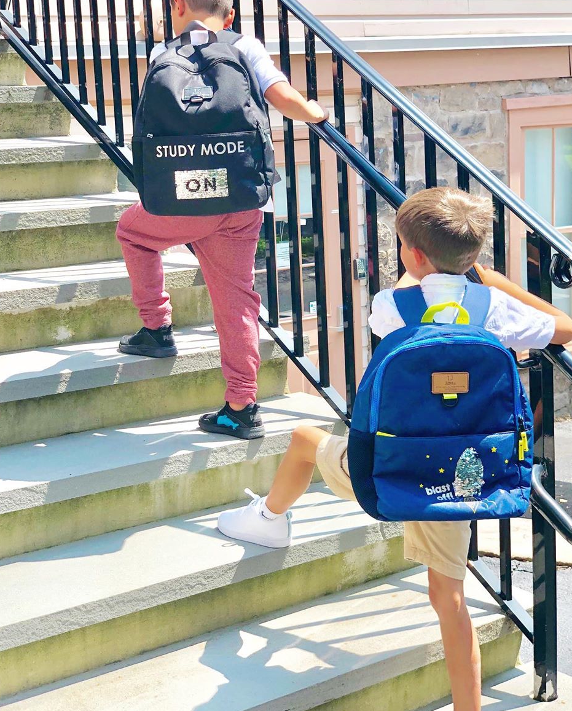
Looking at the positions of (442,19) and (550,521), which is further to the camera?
(442,19)

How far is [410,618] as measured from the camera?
8.66 ft

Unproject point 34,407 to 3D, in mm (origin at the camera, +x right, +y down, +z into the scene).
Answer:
(-732, 152, 2890)

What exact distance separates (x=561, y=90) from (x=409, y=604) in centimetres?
614

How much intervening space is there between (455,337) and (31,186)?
2.30 meters

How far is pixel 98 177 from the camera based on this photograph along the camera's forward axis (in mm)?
3922

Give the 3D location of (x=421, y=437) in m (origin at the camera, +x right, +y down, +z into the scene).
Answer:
(0.28, 0.17, 2.02)

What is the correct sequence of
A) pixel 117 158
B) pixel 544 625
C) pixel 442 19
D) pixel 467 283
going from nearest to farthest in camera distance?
pixel 467 283
pixel 544 625
pixel 117 158
pixel 442 19

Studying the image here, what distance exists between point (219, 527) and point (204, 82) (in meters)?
1.19

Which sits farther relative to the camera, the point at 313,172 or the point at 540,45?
the point at 540,45

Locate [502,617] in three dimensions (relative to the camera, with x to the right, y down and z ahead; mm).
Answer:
(594, 717, 2706)

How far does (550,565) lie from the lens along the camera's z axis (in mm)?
2552

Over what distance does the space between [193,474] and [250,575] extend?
382 mm

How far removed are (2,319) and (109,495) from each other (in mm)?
798

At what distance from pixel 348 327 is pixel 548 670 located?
1203mm

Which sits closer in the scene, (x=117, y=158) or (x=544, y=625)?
(x=544, y=625)

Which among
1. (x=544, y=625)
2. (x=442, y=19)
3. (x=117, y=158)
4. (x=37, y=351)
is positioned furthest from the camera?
(x=442, y=19)

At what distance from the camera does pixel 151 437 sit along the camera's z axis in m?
2.94

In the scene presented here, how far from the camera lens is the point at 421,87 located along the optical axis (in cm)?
710

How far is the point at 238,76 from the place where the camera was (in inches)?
104

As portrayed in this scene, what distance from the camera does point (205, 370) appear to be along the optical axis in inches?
125

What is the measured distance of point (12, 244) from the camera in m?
3.46

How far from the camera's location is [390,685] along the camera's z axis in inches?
98.1
